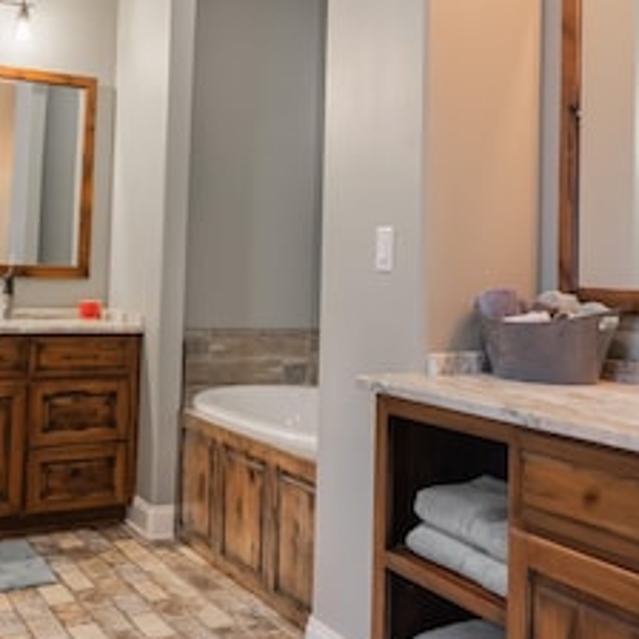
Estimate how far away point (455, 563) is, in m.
1.880
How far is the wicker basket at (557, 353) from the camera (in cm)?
201.0
